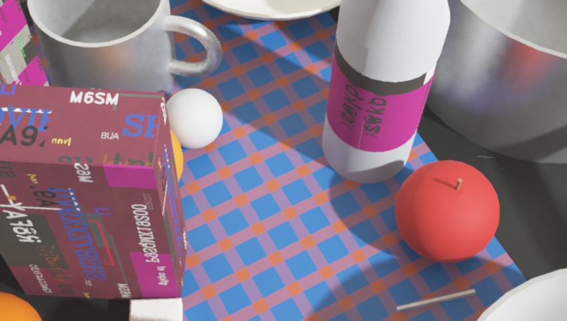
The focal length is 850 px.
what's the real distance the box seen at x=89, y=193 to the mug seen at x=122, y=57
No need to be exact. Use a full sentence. The direct distance between the box seen at x=89, y=193 and the mug seen at x=122, y=57 works out to 15 centimetres.
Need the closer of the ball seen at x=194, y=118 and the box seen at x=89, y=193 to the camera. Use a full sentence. Looking at the ball seen at x=194, y=118 and the box seen at x=89, y=193, the camera sits closer to the box.
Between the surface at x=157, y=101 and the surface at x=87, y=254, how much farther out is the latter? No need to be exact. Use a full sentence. From the camera, the surface at x=87, y=254 is more distant than the surface at x=157, y=101 by 7 centimetres.
